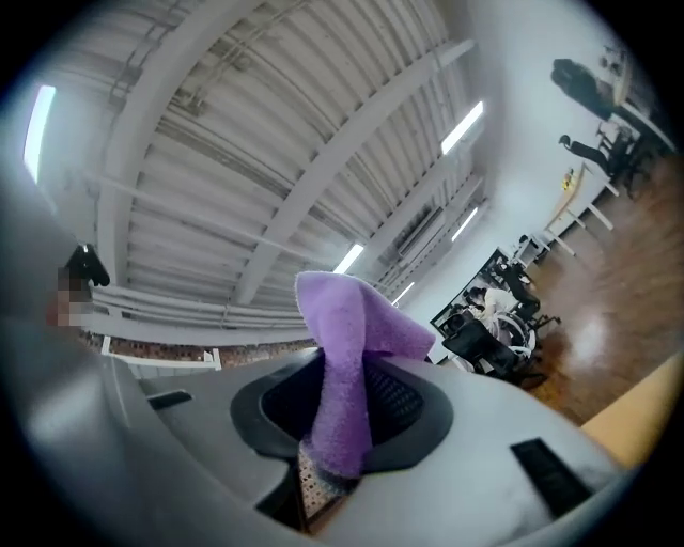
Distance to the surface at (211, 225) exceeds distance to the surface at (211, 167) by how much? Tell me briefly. Approximately 0.34 m.
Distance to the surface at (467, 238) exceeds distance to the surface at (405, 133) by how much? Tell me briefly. Approximately 2.21 m.
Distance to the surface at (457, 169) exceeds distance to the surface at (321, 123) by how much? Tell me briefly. Approximately 1.50 m.
